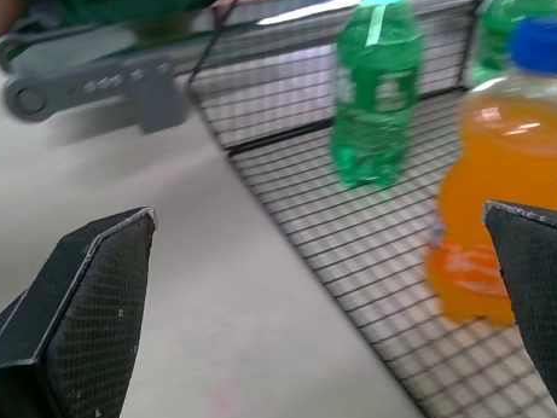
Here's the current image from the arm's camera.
- How much farther away does the surface at (405, 39) sit than the surface at (552, 289) (m)? A rough figure will do.
= 0.22
- Ranking the surface at (535, 266) and the surface at (371, 346) by distance from the camera, which comes out farther?
= surface at (371, 346)
- Between the surface at (535, 266) and the surface at (371, 346), what's the distance (m)? A rough figure will do.
= 0.17
- Who's farther from the camera here, the surface at (360, 111) or the surface at (301, 296)?
= surface at (360, 111)
- If I'm looking through this camera, how far away is the surface at (247, 151) (m)? A rough figure will do.
= 0.40
- Give me the direct distance from the surface at (360, 111) to the surface at (301, 296). I need it in m. A rough figure will do.
= 0.13
- distance the surface at (552, 289) and the surface at (405, 39)
I need it in m. A rough figure will do.
= 0.25
